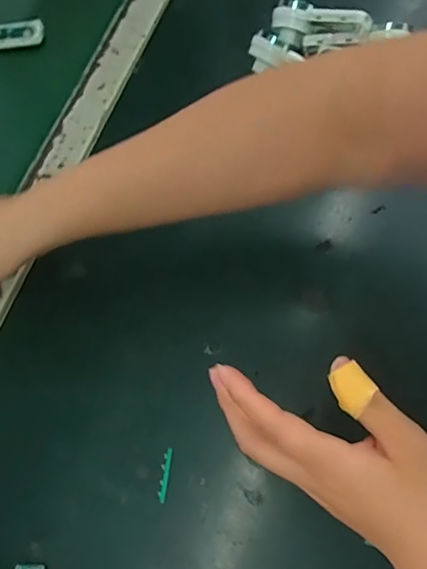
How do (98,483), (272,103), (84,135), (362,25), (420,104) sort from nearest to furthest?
(420,104), (272,103), (98,483), (362,25), (84,135)

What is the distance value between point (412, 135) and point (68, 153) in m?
0.315

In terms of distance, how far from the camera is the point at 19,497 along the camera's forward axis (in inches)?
12.31

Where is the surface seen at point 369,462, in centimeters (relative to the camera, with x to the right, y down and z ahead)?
(7.5, 8.6, 19.7)

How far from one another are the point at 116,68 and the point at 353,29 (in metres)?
0.232

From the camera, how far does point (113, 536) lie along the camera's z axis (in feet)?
0.960

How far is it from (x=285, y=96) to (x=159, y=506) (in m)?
0.275

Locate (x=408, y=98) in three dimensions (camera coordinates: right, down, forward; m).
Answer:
(0.099, -0.091, 0.234)

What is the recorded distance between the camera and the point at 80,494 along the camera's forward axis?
30.9 centimetres

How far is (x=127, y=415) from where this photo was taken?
33.7 centimetres

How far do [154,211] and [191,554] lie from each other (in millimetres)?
237

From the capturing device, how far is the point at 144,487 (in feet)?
0.997

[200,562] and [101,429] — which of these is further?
[101,429]

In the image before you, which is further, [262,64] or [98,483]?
[262,64]

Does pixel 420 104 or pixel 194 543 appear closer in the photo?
pixel 420 104

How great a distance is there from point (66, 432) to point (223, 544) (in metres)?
0.146

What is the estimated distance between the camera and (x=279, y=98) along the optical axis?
26.8 centimetres

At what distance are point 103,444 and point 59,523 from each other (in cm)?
6.2

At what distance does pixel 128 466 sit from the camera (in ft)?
1.029

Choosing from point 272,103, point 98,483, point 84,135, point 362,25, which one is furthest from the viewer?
point 84,135

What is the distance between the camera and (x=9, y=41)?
515 millimetres

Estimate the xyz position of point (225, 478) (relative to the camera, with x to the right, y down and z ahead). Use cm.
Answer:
(0.8, 14.0, 30.0)

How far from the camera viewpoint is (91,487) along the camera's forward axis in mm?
310
